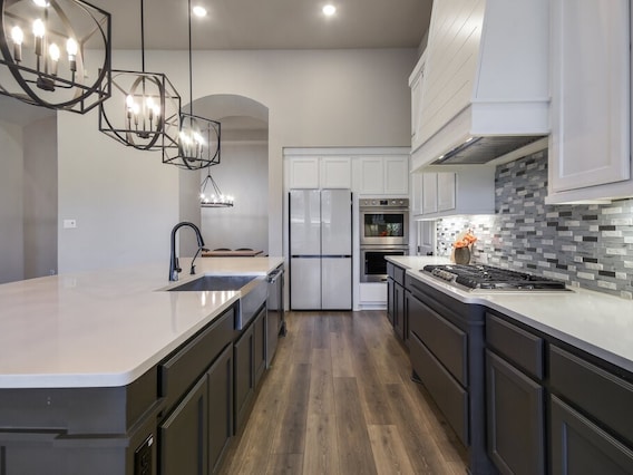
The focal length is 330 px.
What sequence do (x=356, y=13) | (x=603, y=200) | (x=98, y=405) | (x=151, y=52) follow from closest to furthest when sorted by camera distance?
1. (x=98, y=405)
2. (x=603, y=200)
3. (x=356, y=13)
4. (x=151, y=52)

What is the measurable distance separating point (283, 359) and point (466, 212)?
2.04 metres

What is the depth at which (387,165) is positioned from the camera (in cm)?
501

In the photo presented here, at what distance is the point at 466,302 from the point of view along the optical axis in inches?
64.1

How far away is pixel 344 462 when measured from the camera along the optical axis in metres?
1.72

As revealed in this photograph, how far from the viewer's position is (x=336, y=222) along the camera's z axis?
484 cm

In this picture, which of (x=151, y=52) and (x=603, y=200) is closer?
(x=603, y=200)

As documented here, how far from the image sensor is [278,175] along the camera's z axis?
194 inches

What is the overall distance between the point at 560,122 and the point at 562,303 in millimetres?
806

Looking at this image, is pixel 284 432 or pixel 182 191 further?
pixel 182 191

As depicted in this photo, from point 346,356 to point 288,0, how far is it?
3974mm

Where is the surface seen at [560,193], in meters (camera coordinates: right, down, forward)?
(1.09, -0.20, 1.51)

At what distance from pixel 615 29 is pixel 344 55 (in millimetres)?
4325

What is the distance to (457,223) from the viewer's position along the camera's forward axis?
3452 mm

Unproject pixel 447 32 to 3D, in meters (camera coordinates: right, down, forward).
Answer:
(0.84, -1.32, 2.17)

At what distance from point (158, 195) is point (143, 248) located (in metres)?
0.81

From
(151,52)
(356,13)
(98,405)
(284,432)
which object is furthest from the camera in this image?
(151,52)

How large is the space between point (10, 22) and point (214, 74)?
3.80 metres

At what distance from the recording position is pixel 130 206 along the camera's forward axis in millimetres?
4919

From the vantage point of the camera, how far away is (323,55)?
4.97m

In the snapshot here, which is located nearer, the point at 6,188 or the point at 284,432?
the point at 284,432

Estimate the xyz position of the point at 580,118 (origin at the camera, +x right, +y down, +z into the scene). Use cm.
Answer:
(108, -49, 139)

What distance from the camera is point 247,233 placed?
28.7 ft
